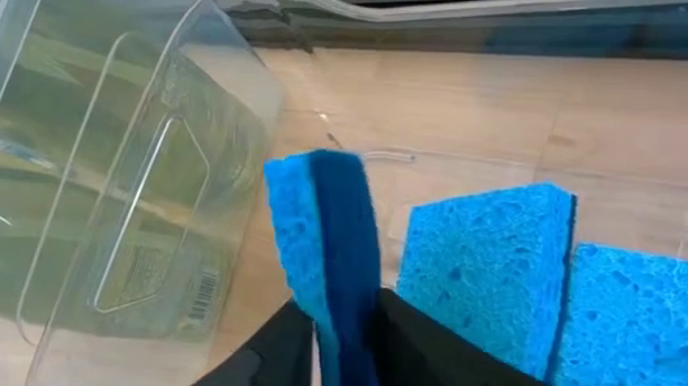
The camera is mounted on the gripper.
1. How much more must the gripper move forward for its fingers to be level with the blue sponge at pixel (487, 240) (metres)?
About 0.030m along the axis.
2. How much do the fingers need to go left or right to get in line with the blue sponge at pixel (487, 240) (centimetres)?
5.1cm right, approximately.
